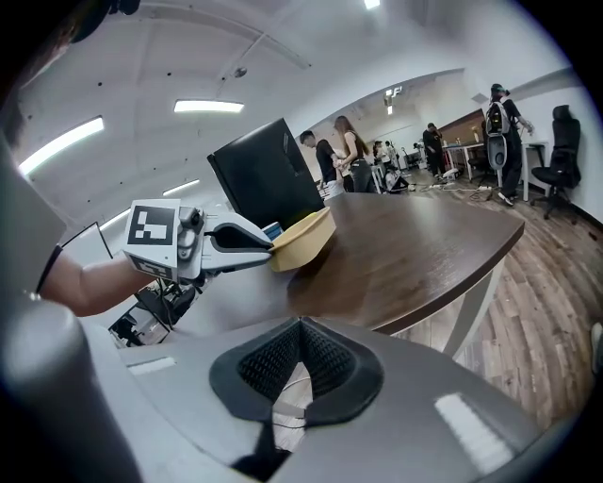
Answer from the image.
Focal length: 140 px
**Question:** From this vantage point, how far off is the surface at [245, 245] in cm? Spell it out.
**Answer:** Twenty-three centimetres

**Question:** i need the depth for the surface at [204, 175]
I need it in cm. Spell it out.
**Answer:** Three hundred eighty-three centimetres

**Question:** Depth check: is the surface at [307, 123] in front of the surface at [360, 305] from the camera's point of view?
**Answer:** No

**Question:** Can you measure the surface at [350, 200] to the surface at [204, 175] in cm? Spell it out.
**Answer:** Four hundred ninety-one centimetres

